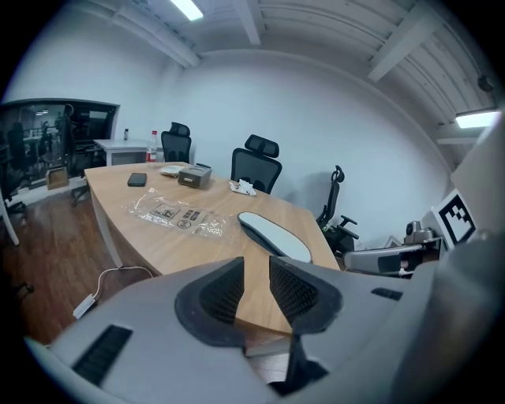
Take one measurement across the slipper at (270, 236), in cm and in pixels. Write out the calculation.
Real span ≈ 26.4 cm
Endpoints: (237, 216), (312, 261)
Span in the image = √((312 − 237)² + (261 − 216)²) = 87 px
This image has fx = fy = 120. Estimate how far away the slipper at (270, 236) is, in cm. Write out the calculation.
Depth = focal length × real span / span in the image = 120 × 26.4 / 87 = 36.4 cm
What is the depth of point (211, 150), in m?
1.700
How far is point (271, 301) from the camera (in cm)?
18.7
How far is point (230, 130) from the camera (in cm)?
157.2
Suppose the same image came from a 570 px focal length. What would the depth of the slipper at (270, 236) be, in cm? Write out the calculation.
Depth = focal length × real span / span in the image = 570 × 26.4 / 87 = 173.0 cm
